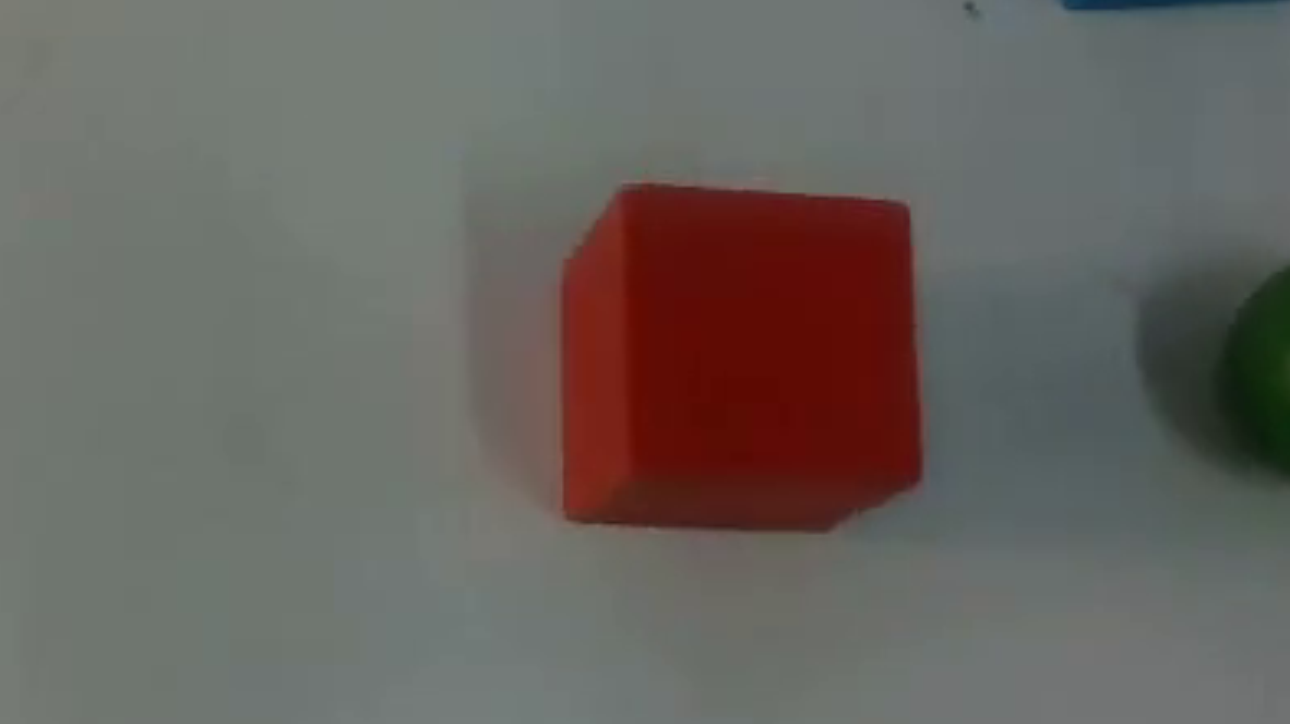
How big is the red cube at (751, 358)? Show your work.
True span: about 6.1 cm
Edges: (564, 358), (915, 358)
Span in pixels = 915 - 564 = 351 px
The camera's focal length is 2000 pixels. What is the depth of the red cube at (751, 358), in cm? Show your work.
Depth = focal length * true span / span in pixels = 2000 * 6.1 / 351 = 34.8 cm
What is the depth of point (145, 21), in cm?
37.4
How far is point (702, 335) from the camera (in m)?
0.325
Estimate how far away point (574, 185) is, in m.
0.380
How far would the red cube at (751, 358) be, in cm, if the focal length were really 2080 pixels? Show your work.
Depth = focal length * true span / span in pixels = 2080 * 6.1 / 351 = 36.1 cm
